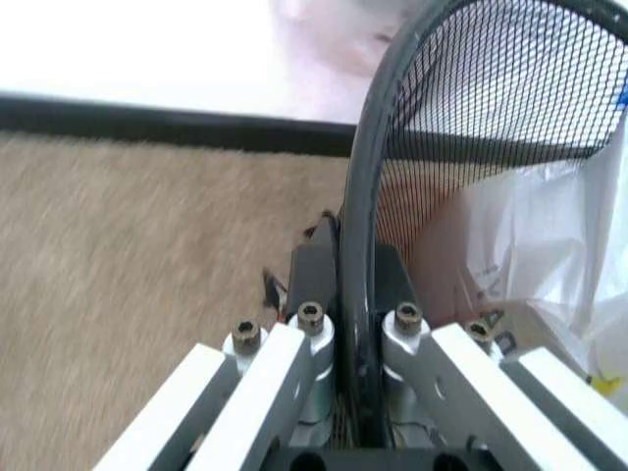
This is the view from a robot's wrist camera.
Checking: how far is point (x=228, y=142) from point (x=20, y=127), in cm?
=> ~22.0 cm
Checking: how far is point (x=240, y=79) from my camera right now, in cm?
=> ~34.3 cm
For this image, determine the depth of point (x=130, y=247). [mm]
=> ~358 mm
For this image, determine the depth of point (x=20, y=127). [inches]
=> ~13.5 in
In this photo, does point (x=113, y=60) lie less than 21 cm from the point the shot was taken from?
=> No
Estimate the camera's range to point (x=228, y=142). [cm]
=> ~41.3 cm
